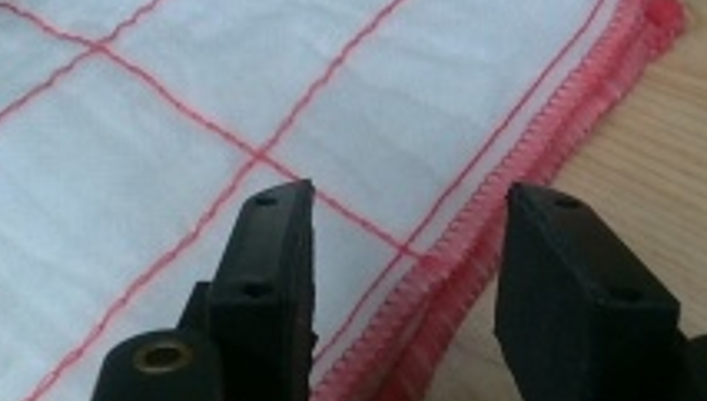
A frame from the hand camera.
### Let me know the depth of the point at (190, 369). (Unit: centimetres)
7.0 centimetres

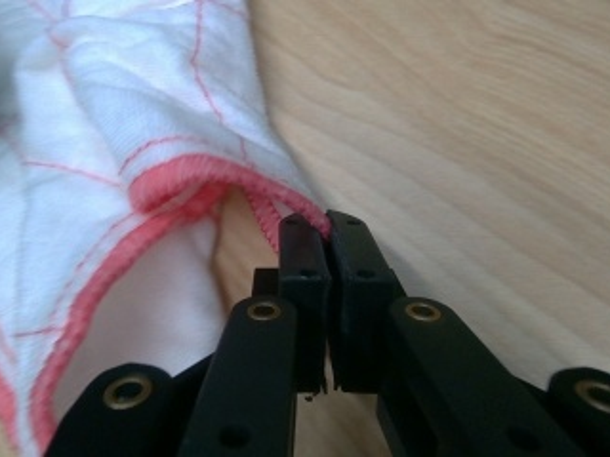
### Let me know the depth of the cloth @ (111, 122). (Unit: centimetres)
11.3 centimetres

